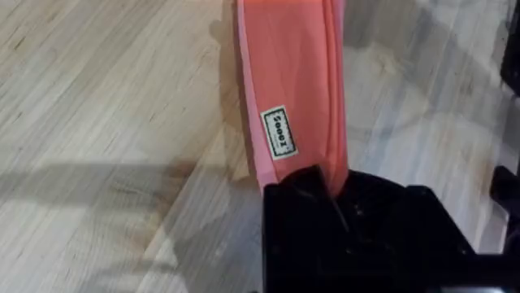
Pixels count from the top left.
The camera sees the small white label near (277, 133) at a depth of 0.195 m.
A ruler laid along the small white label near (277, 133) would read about 0.034 m.
